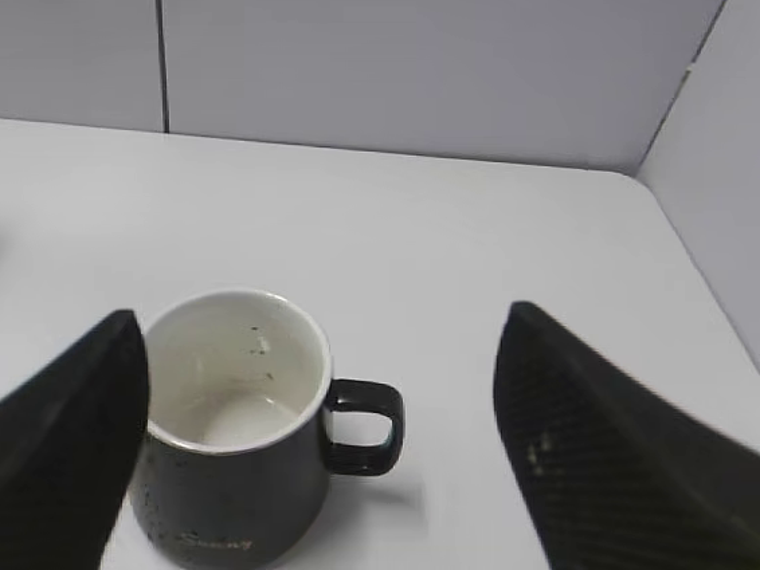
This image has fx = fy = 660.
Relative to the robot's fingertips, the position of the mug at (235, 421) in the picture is lower.
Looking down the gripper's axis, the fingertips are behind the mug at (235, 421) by 16.1 centimetres.
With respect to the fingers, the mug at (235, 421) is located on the left.
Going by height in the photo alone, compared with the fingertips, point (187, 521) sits lower.
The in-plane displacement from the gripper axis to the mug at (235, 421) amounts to 4.3 centimetres to the left and 15.4 centimetres down.
